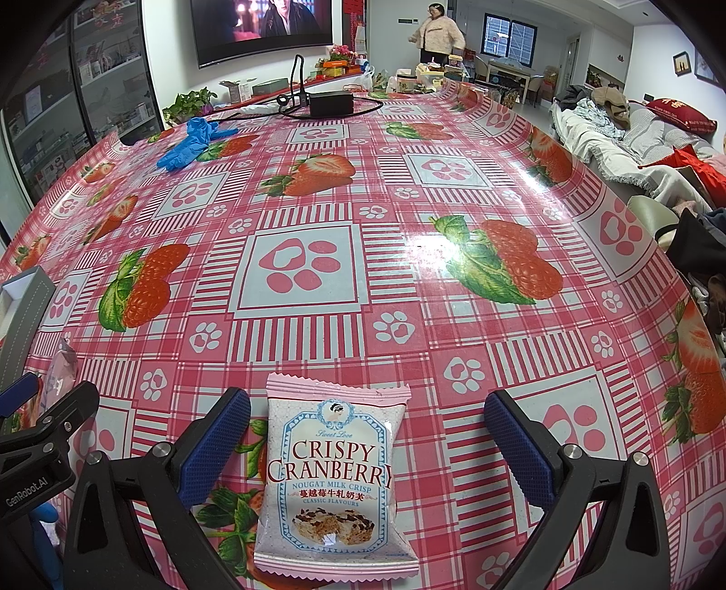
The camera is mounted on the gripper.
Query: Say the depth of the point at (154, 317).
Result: 13.2 centimetres
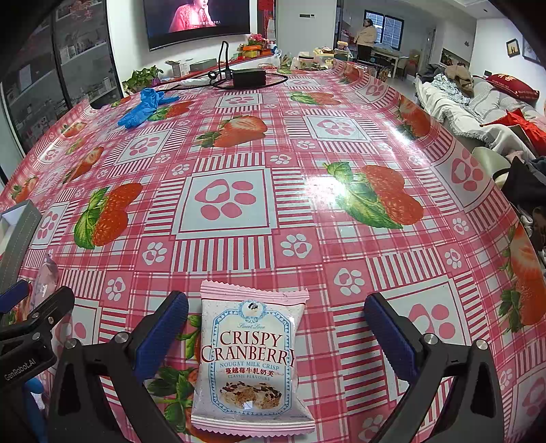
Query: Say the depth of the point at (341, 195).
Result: 15.7 centimetres
